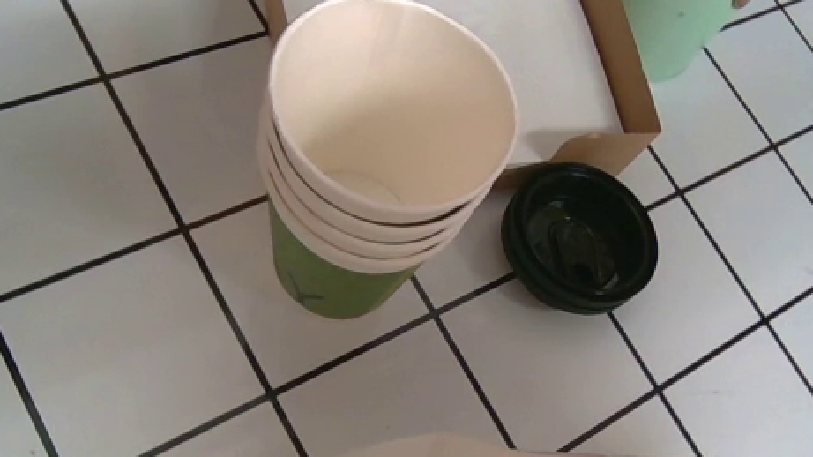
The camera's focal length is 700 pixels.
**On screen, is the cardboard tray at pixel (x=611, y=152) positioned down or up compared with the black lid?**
up

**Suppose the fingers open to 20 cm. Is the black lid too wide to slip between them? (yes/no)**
No

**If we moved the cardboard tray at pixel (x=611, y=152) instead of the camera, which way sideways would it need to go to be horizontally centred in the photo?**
left

